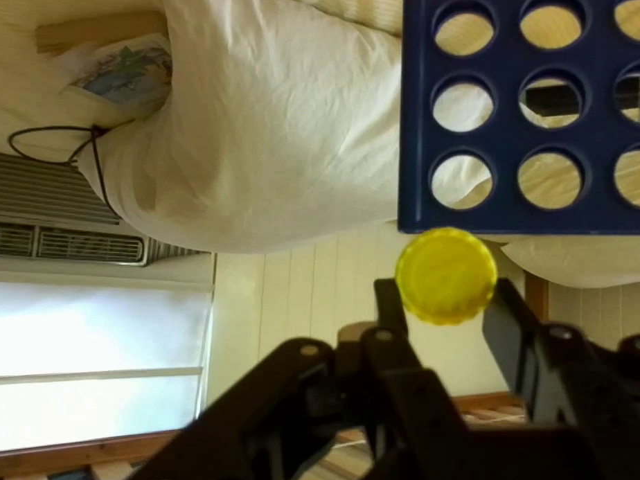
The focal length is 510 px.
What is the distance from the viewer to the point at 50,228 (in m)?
1.078

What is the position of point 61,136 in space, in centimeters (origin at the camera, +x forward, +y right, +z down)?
(80.5, -39.0, -15.8)

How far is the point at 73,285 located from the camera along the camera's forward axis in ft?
3.617

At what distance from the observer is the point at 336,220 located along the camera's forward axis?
0.573 m

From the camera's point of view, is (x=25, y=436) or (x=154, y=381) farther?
(x=154, y=381)

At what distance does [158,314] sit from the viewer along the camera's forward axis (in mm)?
1195

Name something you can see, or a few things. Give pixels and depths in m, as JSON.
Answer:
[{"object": "blue board", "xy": [598, 105], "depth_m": 0.189}, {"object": "yellow disk", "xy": [446, 276], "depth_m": 0.158}]

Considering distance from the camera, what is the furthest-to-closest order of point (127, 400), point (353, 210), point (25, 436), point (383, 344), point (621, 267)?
point (621, 267), point (127, 400), point (25, 436), point (353, 210), point (383, 344)

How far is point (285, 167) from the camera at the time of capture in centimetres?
48.1

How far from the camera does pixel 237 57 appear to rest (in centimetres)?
41.6

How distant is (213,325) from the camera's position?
1271 mm

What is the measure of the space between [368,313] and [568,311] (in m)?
0.917

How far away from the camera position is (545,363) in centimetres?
11.1

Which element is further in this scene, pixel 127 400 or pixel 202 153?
pixel 127 400

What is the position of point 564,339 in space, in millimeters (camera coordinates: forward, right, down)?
(120, 60, 24)

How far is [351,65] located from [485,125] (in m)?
0.283

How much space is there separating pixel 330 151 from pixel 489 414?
57.46 inches

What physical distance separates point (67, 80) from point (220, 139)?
0.638 ft
